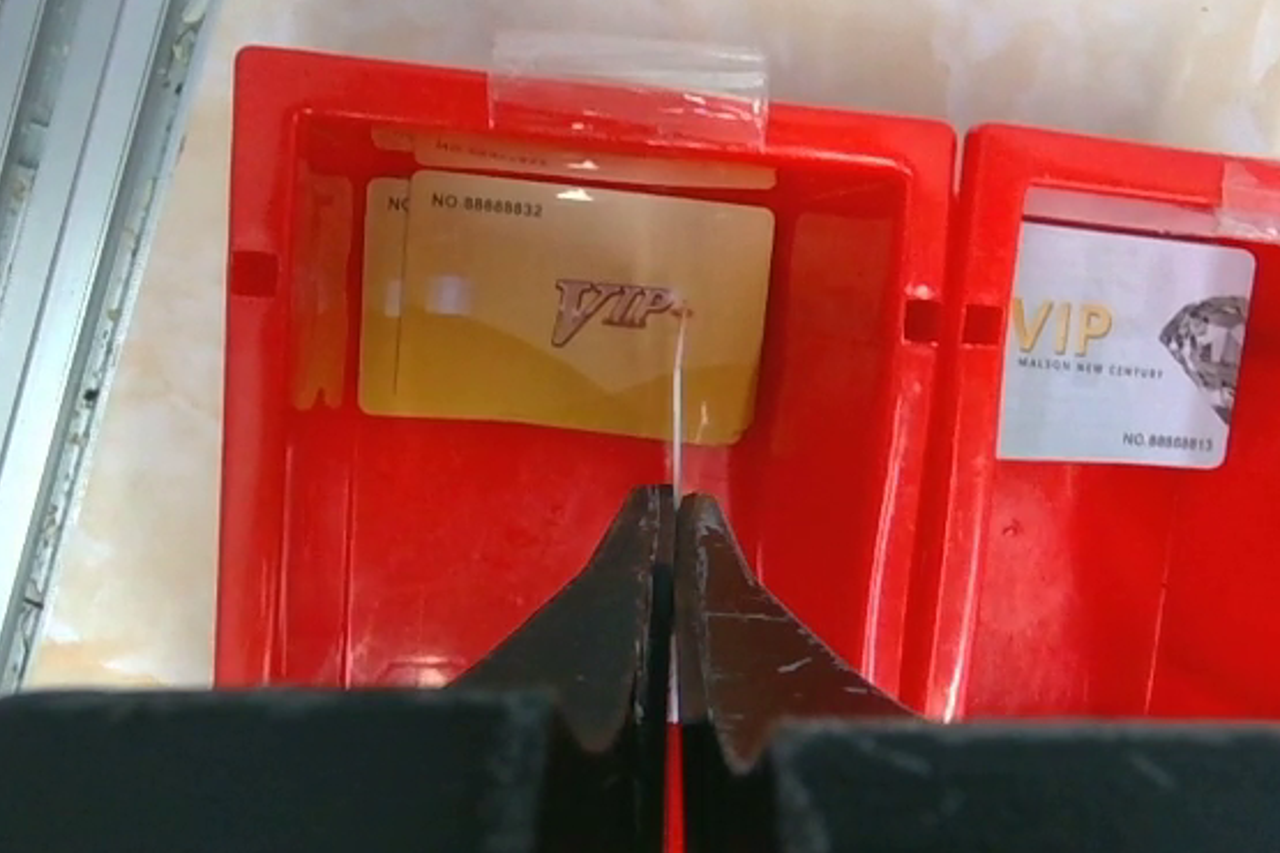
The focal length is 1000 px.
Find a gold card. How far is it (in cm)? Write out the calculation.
Position in the image: (584, 289)
Edges: (401, 291), (761, 328)
Apparent size = √((761 - 401)² + (328 - 291)²) = 362 px
Real size ≈ 8.4 cm
Distance from the camera = focal length × real size / apparent size = 1000 × 8.4 / 362 = 23.2 cm
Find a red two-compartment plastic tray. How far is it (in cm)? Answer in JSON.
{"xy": [1032, 589], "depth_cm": 26.8}
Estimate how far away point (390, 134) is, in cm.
16.9
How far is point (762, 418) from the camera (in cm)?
24.1
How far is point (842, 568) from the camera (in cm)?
18.9
